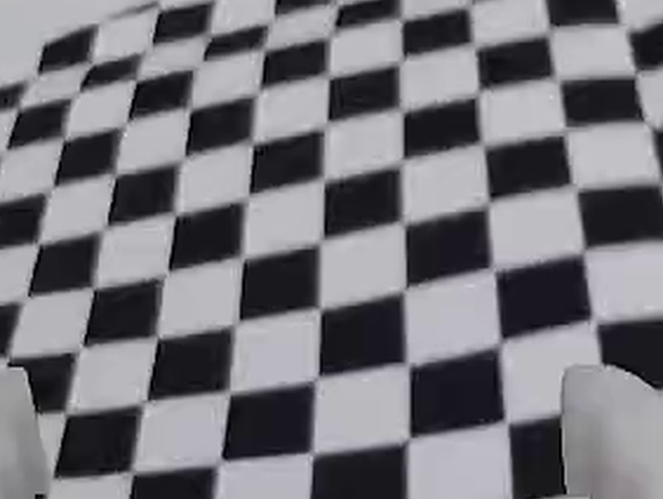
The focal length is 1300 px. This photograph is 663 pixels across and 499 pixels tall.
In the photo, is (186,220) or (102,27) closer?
(186,220)

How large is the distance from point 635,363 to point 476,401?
3.3 cm

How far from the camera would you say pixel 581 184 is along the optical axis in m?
0.293

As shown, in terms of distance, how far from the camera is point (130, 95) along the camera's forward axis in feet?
1.213

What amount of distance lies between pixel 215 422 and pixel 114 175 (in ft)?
0.322

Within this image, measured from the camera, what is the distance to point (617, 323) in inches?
10.33

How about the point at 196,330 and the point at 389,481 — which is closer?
the point at 389,481

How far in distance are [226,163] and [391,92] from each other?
4.7 cm

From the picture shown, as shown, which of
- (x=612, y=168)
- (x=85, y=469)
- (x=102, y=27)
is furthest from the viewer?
(x=102, y=27)

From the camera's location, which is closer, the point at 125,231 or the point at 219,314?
the point at 219,314

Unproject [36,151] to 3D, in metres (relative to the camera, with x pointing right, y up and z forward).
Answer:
(-0.086, 0.027, 0.365)

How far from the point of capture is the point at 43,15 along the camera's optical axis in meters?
0.425

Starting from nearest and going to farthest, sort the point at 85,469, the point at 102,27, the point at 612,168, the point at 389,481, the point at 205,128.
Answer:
1. the point at 389,481
2. the point at 85,469
3. the point at 612,168
4. the point at 205,128
5. the point at 102,27

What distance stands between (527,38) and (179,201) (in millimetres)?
101

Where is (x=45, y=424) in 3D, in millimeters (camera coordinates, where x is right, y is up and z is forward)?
(-66, -41, 287)

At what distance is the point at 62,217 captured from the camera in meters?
0.340

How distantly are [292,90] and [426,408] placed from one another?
11.9 centimetres

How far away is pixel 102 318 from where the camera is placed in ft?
1.012

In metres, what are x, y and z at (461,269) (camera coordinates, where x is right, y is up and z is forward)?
(0.029, -0.004, 0.285)

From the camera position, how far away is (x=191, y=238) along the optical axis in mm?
320

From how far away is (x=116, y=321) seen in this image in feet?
1.004

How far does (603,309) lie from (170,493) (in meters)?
0.098

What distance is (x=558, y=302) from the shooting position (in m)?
0.270
